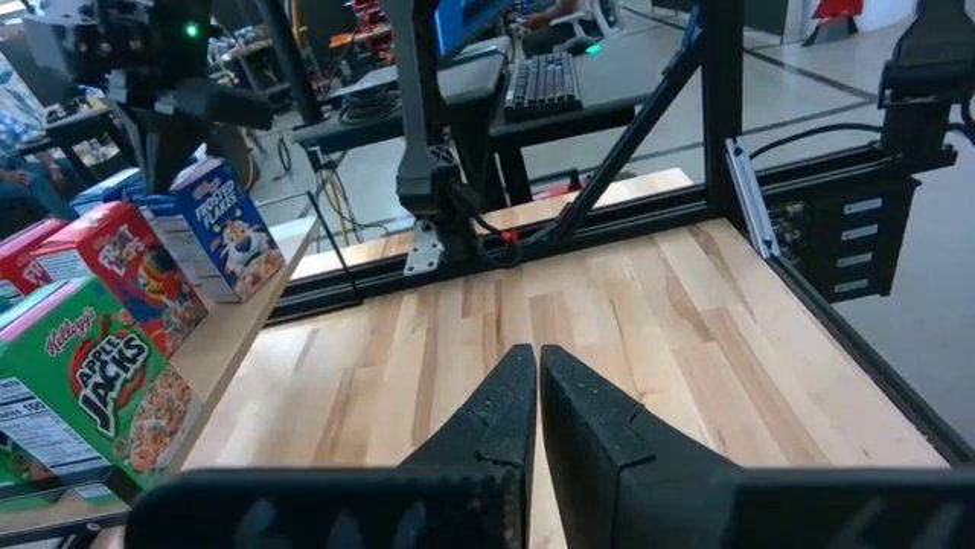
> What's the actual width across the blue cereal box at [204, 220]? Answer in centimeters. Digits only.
8.8
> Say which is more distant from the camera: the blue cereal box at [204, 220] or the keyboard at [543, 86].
keyboard
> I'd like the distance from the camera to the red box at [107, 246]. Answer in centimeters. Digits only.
38.8
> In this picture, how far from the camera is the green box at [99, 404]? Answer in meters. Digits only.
0.278
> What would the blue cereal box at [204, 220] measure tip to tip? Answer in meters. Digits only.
0.126
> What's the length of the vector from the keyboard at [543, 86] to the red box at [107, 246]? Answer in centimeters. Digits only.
90.7
